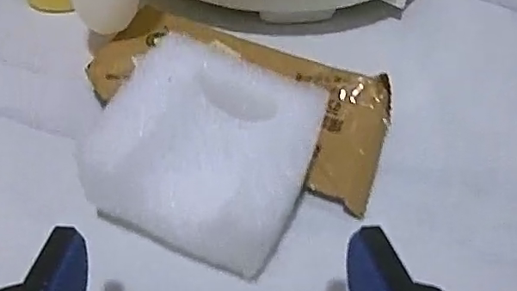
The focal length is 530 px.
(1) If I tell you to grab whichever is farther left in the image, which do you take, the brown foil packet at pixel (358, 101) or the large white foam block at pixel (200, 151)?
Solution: the large white foam block
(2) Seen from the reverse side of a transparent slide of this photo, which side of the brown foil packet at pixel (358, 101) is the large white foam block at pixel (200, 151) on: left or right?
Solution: right
